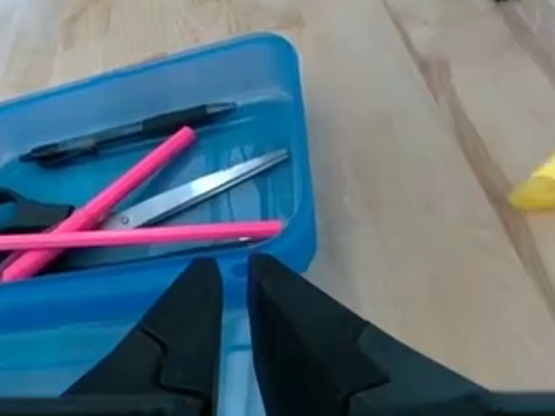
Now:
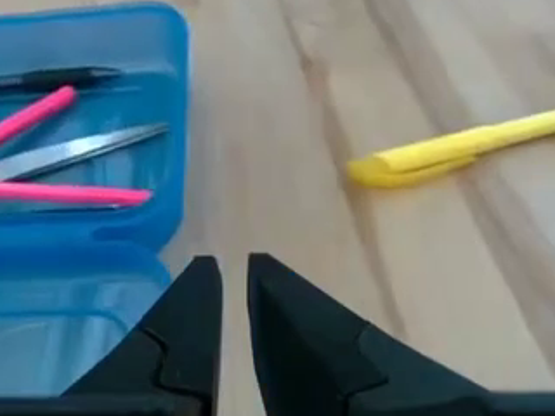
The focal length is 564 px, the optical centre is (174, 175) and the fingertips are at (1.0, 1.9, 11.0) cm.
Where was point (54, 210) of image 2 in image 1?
[189, 250]
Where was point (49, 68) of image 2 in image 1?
[167, 111]
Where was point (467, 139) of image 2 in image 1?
out of view
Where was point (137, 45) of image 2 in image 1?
[247, 76]
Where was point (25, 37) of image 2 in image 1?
[139, 86]
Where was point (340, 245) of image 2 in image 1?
[499, 259]
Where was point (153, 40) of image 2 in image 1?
[261, 69]
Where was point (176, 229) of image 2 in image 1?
[311, 258]
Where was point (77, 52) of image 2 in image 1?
[190, 92]
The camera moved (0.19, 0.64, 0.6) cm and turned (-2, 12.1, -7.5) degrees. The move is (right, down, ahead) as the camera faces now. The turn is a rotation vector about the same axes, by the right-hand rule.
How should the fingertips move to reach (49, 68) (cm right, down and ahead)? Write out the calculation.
Match in image 1: (167, 111)
Lens distortion: small
With the camera's turn undone = (167, 111) rotated by (2, -12.1, 7.5) degrees = (56, 81)
Parallax in y = 81 - 68 = 13 px
Pixels from centre = 81 - 175 = -94 px
Depth = (focal length × move down - pixels from centre × move ahead) / parallax = (564 × 0.64 - (-94) × 0.6) / 13 = (360.96 - (-56.4)) / 13 = 417.36 / 13 = 32.1 cm
Right of the camera = (x - centre x) × depth / focal length = (49 - 174) × 32.1 / 564 = -7.1 cm
Down from the camera = (y - centre y) × depth / focal length = (68 - 175) × 32.1 / 564 = -6.1 cm
From the fingertips = (right, down, depth) - fingertips = (-7.1, -6.1, 32.1) - (1.0, 1.9, 11.0) = (-8.1, -8.0, 21.1) cm
Between the fingers? no
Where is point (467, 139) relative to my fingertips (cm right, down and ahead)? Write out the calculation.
Match in image 1: out of view, so can't triangulate
Depth ≈ 24.5 cm
Right of the camera = (x - centre x) × depth / focal length = (467 - 174) × 24.5 / 564 = 12.7 cm
Down from the camera = (y - centre y) × depth / focal length = (139 - 175) × 24.5 / 564 = -1.6 cm
From the fingertips = (right, down, depth) - fingertips = (12.7, -1.6, 24.5) - (1.0, 1.9, 11.0) = (11.7, -3.5, 13.5) cm
Between the fingers? no
